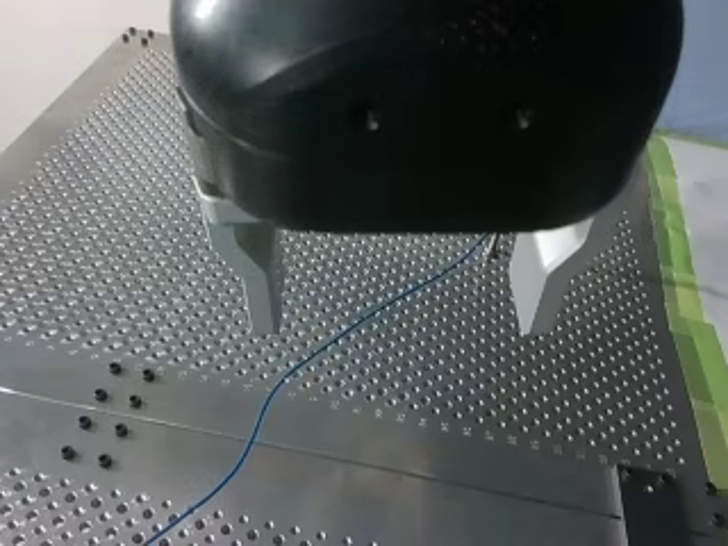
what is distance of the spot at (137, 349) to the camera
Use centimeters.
approximately 62.7 cm
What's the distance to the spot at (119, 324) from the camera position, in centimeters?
approximately 64.7 cm
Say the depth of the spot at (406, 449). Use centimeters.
approximately 58.6 cm
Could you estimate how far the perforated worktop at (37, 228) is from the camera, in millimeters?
approximately 730 mm
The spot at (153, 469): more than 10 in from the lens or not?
yes
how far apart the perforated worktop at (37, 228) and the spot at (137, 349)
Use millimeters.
approximately 209 mm
